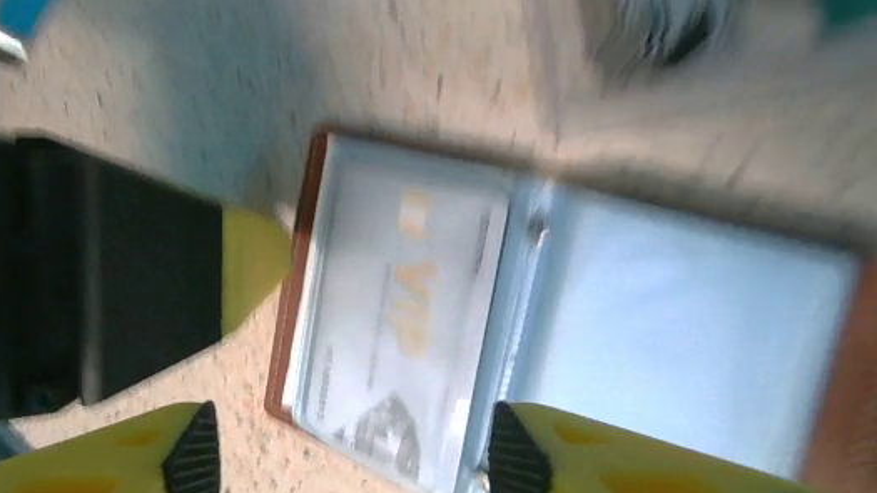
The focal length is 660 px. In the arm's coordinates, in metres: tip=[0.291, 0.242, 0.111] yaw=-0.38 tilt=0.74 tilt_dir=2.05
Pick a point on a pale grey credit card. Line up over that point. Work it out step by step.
Pale grey credit card: at (411, 228)
Where the gripper would land: (551, 328)
Error right in the picture ≈ -0.039 m
Error up in the picture ≈ 0.025 m
Picture right, in the arm's axes = (cos(yaw), sin(yaw)) = (cos(-0.38), sin(-0.38)) = (0.929, -0.371)
Picture up, in the arm's axes = (-sin(yaw), cos(yaw)) = (0.371, 0.929)
Move = error right · picture right + error up · picture up = -0.039 · (0.929, -0.371) + 0.025 · (0.371, 0.929) = (-0.027, 0.038) m
New position = tip + move = (0.291, 0.242) + (-0.027, 0.038) = (0.264, 0.280) m
Distance to move = √((-0.027)² + 0.038²) = 0.047 m
Already lined up (within 0.02 m)? 0.047 ≥ 0.02, so no
